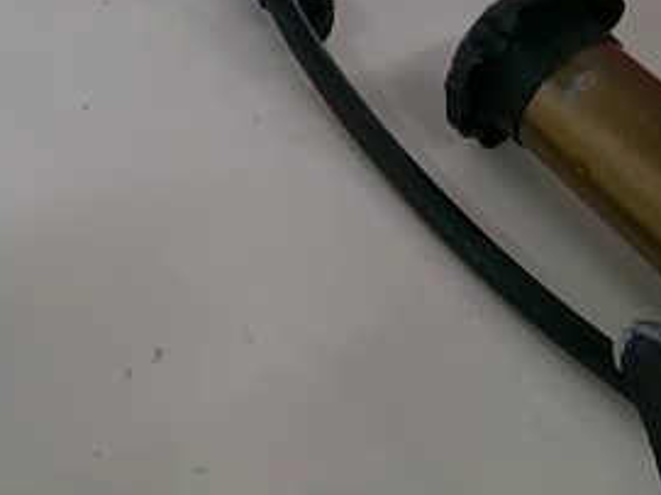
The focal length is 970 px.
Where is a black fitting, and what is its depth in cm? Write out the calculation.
Location: (564, 10)
Opposite edges: (490, 10), (552, 72)
Apparent span = √((552 - 490)² + (72 - 10)²) = 88 px
Real span ≈ 1.8 cm
Distance from the camera = focal length · real span / apparent span = 970 · 1.8 / 88 = 19.8 cm
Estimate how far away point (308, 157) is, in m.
0.208
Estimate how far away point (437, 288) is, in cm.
18.7
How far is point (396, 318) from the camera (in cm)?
18.2
